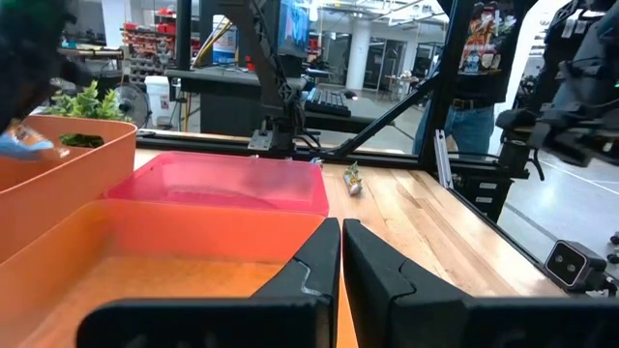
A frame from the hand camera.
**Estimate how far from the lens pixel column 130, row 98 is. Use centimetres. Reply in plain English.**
From the viewpoint of this photo, pixel column 130, row 98 is 316.8 centimetres away.

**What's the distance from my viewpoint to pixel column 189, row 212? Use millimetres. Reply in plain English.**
In camera coordinates, pixel column 189, row 212 has a depth of 342 millimetres.

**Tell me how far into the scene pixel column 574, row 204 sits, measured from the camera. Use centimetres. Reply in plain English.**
From the lens, pixel column 574, row 204 is about 253.6 centimetres away.

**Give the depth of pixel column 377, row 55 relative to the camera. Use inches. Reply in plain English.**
Pixel column 377, row 55 appears at a camera distance of 170.3 inches.

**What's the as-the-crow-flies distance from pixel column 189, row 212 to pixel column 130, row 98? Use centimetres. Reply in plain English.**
The distance of pixel column 189, row 212 from pixel column 130, row 98 is about 341.5 centimetres.

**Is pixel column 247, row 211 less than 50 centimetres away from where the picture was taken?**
yes

